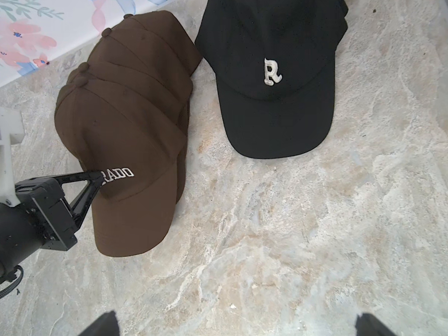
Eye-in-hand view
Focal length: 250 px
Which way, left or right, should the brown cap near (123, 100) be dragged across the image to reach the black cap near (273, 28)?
Right
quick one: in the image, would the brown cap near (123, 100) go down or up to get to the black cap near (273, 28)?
Up
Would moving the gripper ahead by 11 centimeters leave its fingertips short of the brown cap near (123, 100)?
Yes
